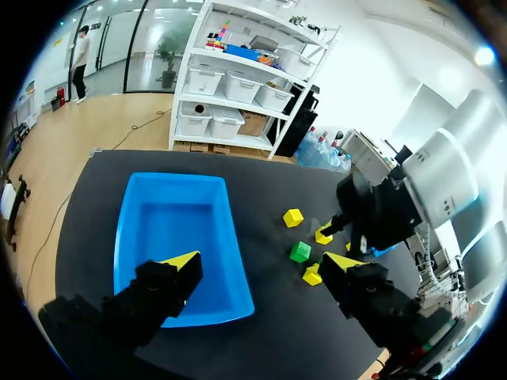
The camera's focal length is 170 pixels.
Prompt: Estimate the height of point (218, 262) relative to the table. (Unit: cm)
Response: 0.0cm

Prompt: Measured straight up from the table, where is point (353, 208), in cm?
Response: 19.0cm

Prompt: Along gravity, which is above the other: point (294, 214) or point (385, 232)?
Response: point (385, 232)

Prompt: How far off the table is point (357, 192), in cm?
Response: 20.6cm

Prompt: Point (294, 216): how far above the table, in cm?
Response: 2.7cm

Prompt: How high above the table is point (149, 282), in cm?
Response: 19.2cm

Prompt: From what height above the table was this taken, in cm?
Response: 27.8cm

